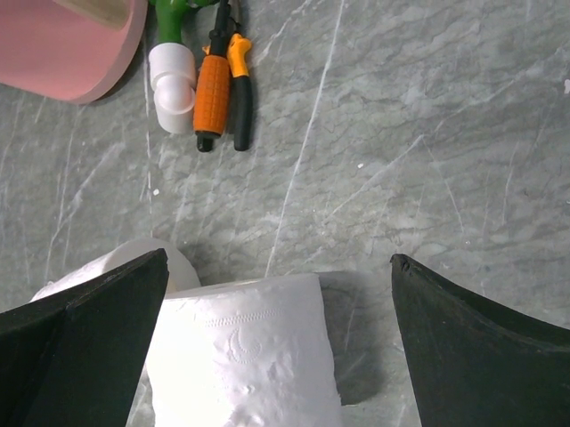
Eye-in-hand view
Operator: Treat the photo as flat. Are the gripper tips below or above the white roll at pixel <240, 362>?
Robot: above
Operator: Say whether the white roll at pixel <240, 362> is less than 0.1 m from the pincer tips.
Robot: yes
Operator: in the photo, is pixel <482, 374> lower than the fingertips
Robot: yes
